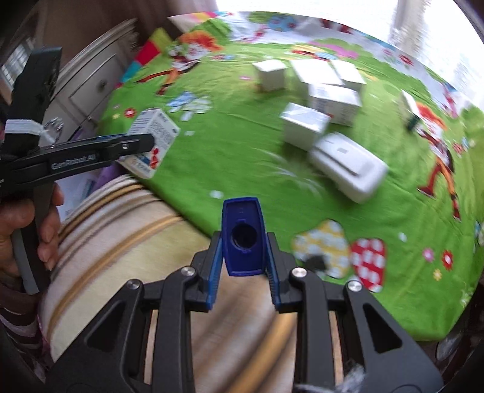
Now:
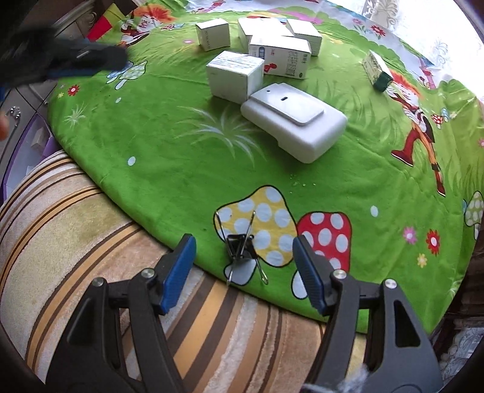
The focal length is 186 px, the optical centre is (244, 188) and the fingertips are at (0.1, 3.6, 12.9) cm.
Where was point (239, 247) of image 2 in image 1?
[309, 264]
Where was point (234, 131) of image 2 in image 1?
[304, 175]
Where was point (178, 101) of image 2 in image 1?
[251, 142]
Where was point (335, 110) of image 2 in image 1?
[379, 161]
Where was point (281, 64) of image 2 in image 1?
[336, 114]
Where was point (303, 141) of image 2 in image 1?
[357, 187]
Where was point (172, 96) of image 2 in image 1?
[244, 136]
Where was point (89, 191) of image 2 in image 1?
[175, 218]
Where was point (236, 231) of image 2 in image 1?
[309, 253]
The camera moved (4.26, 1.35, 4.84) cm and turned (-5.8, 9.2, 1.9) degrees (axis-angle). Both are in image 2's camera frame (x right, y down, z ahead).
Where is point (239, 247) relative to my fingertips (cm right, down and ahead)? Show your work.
In image 1: (309, 264)
Lens distortion: too large to triangulate
Depth ≈ 12.0 cm
Right of the camera ≈ -0.4 cm
Down from the camera ≈ 4.0 cm
Offset = (right, down, depth) - fingertips = (-0.4, 4.0, 12.0) - (0.1, 3.6, 12.9) = (-0.5, 0.4, -0.9) cm
Between the fingers? yes
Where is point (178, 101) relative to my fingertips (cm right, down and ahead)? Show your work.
In image 1: (251, 142)
Lens distortion: too large to triangulate
Depth ≈ 17.9 cm
Right of the camera ≈ -7.3 cm
Down from the camera ≈ -9.6 cm
Offset = (right, down, depth) - fingertips = (-7.3, -9.6, 17.9) - (0.1, 3.6, 12.9) = (-7.4, -13.2, 5.0) cm
Between the fingers? no
